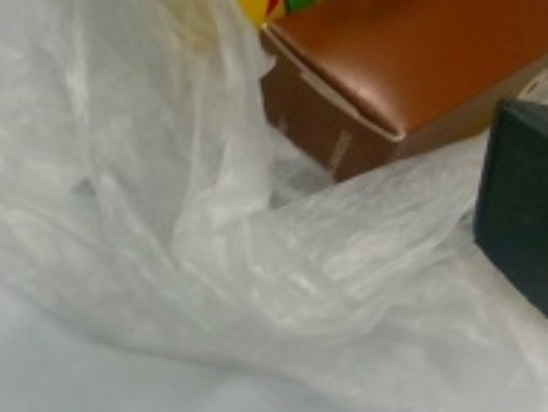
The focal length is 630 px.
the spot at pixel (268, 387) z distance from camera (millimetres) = 169
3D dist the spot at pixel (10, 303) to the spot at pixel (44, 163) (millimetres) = 44
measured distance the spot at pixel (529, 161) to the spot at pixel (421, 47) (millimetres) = 96
